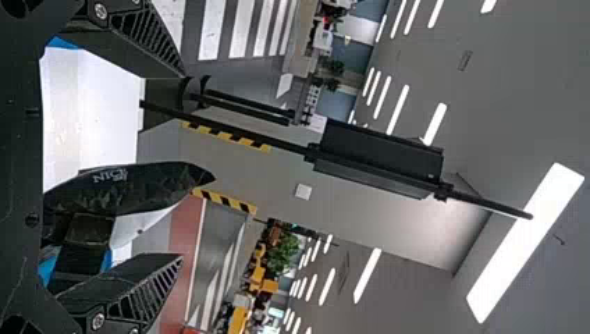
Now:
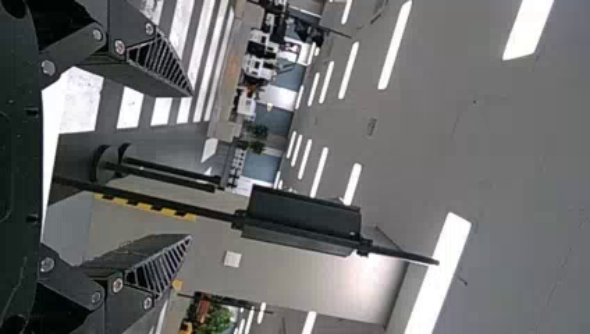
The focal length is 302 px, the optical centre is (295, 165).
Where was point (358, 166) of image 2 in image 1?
[443, 106]
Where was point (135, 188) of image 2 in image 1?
[217, 118]
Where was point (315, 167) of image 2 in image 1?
[392, 107]
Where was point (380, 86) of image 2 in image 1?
[483, 10]
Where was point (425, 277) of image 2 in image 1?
[510, 230]
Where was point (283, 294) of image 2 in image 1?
[350, 229]
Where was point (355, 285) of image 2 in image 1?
[426, 230]
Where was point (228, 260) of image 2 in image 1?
[299, 192]
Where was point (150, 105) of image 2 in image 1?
[228, 36]
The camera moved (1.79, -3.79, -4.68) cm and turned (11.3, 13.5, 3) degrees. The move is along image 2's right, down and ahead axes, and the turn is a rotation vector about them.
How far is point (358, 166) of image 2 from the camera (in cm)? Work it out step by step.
In image 1: (443, 106)
Lens distortion: small
Without the rotation = (443, 106) rotated by (-11.3, -13.5, -3) degrees = (359, 164)
Disparity in y = 164 − 166 = -2 px, too small to triangulate
Estimated depth ≈ 445.5 cm
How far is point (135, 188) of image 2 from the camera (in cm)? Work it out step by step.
In image 1: (217, 118)
Lens distortion: small
Without the rotation = (217, 118) rotated by (-11.3, -13.5, -3) degrees = (135, 183)
Disparity in y = 183 − 188 = -5 px, too small to triangulate
Estimated depth ≈ 241.4 cm
